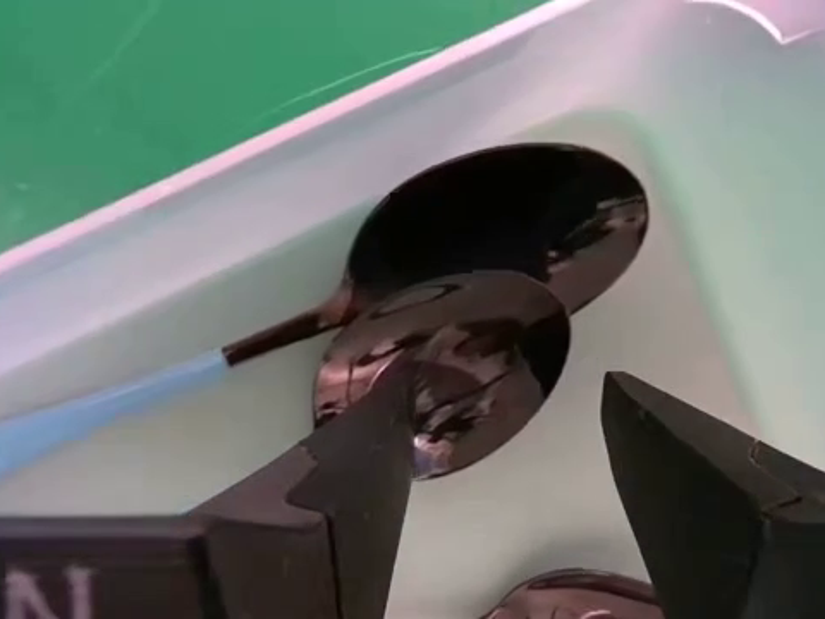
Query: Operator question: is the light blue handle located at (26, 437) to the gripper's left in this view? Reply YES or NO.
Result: YES
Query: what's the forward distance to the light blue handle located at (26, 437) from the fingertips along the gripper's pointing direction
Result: 1.2 cm more.
